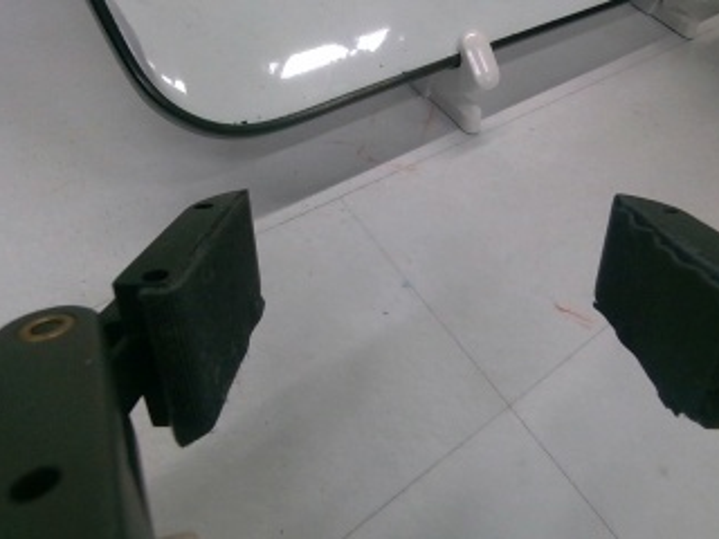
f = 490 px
What depth would a depth sensor at the camera report for point column 475, row 427? Tell me briefly.
Answer:
The camera is 13.7 centimeters from point column 475, row 427.
Find the distance between point column 448, row 443 and point column 82, row 387. Tell me briefly.
Answer:
Straight line: 9.8 centimeters.
Find the difference in distance from the camera, point column 194, row 93 versus point column 82, row 387. Tell me briefly.
Answer:
Point column 194, row 93 sits 7.9 centimeters further back.
Could you estimate how far point column 448, row 443 is from the camera? Tell me briefly.
Answer:
Its depth is about 13.5 centimeters.
More than 30 centimeters between the camera and point column 634, row 474? (Y/N)
Answer:
N.
Q: distance between point column 634, row 474 and point column 194, row 93? Tell me briefly.
Answer:
Somewhere around 16.7 centimeters.
